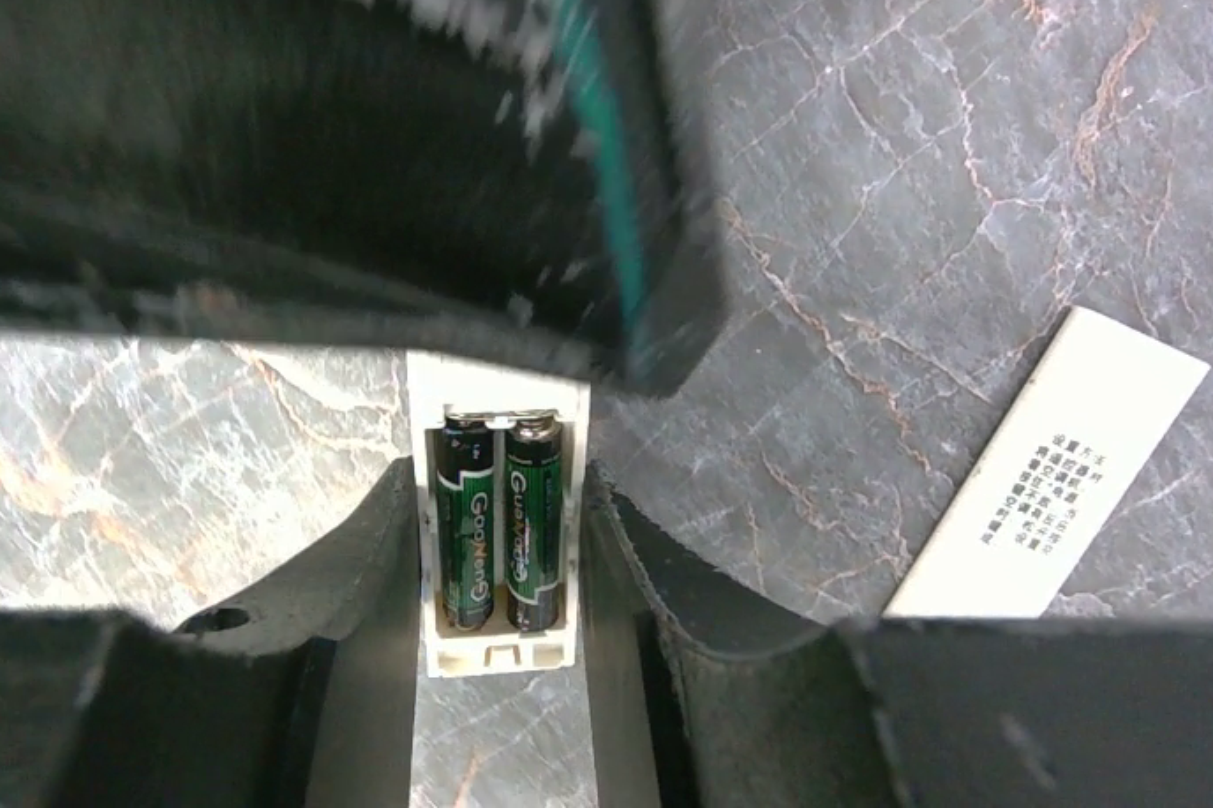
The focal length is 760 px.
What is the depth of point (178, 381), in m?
0.17
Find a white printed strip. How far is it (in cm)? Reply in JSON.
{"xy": [1111, 385], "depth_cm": 15.0}
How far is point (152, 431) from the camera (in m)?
0.17
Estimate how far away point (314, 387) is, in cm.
16.4
